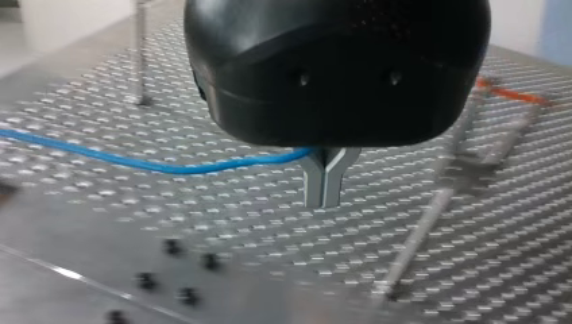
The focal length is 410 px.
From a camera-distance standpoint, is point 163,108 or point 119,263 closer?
point 119,263

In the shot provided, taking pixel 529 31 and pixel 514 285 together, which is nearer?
pixel 514 285

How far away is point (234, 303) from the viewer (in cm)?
26.8

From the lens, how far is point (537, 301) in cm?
31.9

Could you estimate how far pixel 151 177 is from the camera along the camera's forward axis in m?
0.341

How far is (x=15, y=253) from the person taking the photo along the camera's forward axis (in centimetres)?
26.4

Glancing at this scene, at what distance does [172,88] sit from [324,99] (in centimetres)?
40.1

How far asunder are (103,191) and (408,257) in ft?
0.761

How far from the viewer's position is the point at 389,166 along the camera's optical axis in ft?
1.372

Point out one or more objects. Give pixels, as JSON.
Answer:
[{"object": "blue cable", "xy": [135, 162]}]

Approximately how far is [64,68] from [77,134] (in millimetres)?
123

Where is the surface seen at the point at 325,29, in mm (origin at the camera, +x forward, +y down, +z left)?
(73, -25, -6)

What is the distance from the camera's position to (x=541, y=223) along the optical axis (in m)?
0.395

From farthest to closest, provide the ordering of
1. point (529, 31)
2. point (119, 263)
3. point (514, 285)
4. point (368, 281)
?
point (529, 31), point (514, 285), point (368, 281), point (119, 263)

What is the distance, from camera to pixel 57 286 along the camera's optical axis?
0.253 metres

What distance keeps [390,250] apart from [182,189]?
0.176 metres

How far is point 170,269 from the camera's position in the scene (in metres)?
0.278

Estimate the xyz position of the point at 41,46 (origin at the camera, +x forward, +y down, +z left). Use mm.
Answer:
(1705, -517, 1029)
